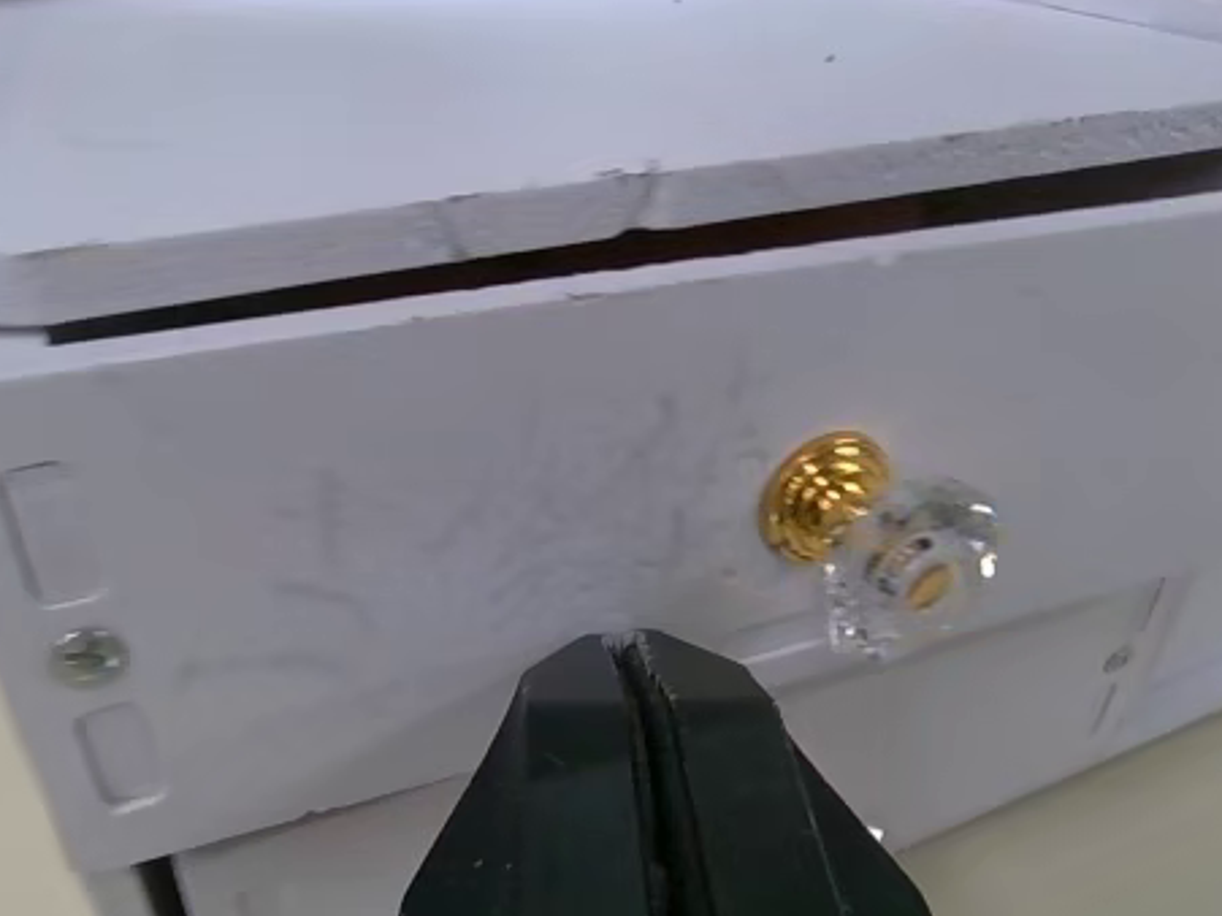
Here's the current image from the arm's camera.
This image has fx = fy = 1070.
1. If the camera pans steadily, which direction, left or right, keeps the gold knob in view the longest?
right
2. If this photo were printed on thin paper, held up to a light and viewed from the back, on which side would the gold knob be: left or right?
left
